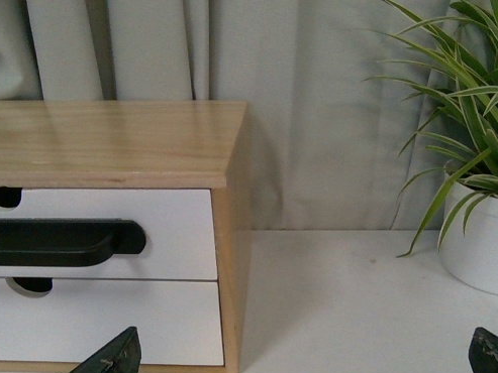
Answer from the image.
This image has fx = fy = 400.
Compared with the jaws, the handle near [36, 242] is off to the left.
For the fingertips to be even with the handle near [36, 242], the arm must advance 177 millimeters.
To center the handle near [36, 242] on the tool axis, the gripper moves 174 millimeters to the left and 73 millimeters down.
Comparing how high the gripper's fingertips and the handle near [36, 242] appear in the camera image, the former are lower.
